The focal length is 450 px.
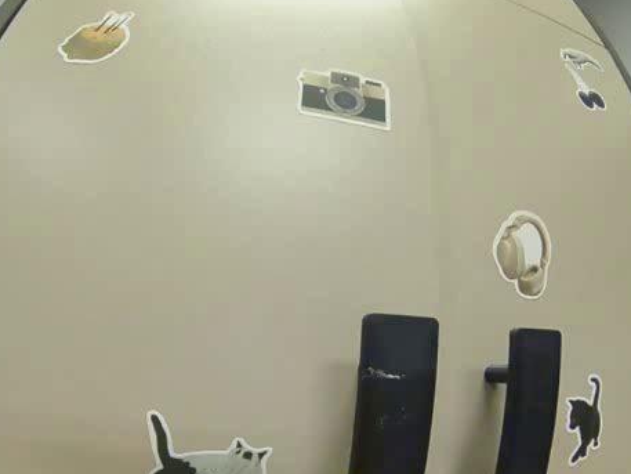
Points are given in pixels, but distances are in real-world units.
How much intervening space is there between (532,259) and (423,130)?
9.2cm

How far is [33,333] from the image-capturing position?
142mm

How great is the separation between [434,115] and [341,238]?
100 millimetres

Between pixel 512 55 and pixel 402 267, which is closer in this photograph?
pixel 402 267

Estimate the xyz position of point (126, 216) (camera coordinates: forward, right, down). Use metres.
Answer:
(0.168, -0.076, -0.011)

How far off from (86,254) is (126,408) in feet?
0.23

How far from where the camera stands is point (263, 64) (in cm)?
21.3

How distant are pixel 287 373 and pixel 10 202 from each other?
14.5 cm

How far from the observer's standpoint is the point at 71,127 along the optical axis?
177 mm

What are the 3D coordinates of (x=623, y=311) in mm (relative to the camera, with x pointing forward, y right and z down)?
(219, 191, 41)

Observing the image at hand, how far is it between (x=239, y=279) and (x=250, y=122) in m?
0.08

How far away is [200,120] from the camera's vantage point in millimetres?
192

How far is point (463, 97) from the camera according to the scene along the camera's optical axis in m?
0.24

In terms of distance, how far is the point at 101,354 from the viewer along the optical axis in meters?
0.15

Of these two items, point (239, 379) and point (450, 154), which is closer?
point (239, 379)

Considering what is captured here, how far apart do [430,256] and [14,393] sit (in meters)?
0.19

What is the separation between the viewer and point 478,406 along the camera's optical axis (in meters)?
0.18

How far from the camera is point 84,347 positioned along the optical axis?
0.15 metres

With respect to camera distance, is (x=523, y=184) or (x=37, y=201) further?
(x=523, y=184)

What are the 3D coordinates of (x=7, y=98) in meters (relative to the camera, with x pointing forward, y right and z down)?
(0.175, -0.150, -0.088)

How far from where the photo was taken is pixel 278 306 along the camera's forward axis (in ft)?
0.56
